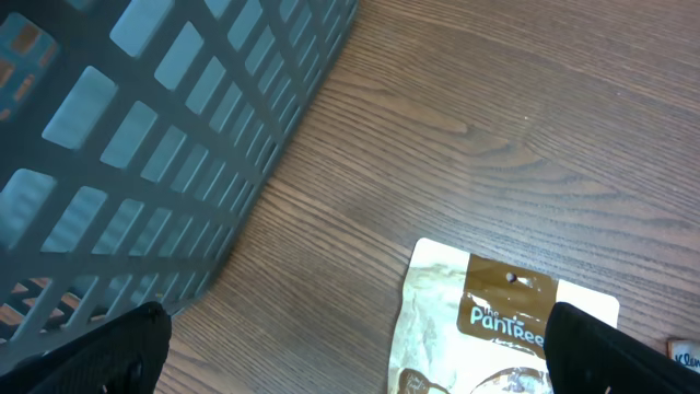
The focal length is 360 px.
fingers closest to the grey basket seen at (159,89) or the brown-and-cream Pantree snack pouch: The grey basket.
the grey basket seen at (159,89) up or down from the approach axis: Up.
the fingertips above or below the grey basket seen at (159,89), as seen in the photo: Below.
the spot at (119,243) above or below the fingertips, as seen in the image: Above.
